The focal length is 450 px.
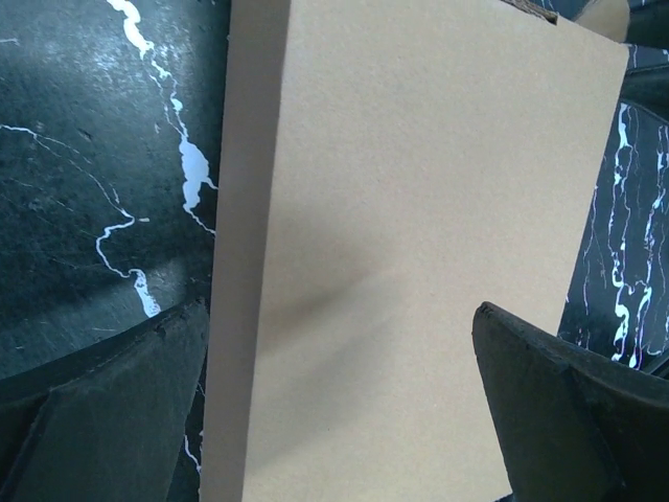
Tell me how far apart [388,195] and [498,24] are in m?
0.079

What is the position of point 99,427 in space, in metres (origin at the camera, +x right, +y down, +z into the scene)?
(-0.044, 0.033, 0.085)

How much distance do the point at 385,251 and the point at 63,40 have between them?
134 millimetres

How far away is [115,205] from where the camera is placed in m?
0.178

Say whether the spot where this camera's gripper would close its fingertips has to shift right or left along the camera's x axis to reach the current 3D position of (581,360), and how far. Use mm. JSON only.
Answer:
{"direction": "right", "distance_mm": 49}

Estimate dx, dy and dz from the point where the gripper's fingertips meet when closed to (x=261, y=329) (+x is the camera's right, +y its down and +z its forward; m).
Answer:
(-0.026, 0.008, 0.005)

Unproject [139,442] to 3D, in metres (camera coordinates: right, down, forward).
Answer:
(-0.044, 0.043, 0.101)

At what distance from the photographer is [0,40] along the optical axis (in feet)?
0.485

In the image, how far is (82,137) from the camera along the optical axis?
0.166m

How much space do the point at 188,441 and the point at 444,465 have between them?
0.129 m

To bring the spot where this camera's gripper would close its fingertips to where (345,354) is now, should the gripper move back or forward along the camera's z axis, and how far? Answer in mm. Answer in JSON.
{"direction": "forward", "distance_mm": 26}

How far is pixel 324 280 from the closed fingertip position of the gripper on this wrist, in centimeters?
1.6

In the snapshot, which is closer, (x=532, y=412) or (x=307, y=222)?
(x=532, y=412)

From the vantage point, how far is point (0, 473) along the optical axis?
61mm

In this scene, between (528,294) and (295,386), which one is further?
(528,294)

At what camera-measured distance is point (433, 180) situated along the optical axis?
17.5 cm

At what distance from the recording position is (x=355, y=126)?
0.497 feet

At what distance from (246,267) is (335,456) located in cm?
9.0

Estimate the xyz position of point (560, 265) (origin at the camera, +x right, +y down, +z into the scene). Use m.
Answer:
(0.119, 0.007, 0.234)

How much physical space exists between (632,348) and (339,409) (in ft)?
1.359

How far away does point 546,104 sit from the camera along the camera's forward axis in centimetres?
19.5

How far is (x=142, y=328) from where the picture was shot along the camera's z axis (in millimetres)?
113

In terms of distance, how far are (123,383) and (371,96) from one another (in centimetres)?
11.3

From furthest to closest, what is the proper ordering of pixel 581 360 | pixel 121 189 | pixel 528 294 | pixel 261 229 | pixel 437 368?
pixel 528 294
pixel 437 368
pixel 121 189
pixel 261 229
pixel 581 360

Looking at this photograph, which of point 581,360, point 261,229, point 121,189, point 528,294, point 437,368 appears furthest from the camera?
point 528,294

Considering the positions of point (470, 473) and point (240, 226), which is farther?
point (470, 473)

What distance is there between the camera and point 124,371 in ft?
0.309
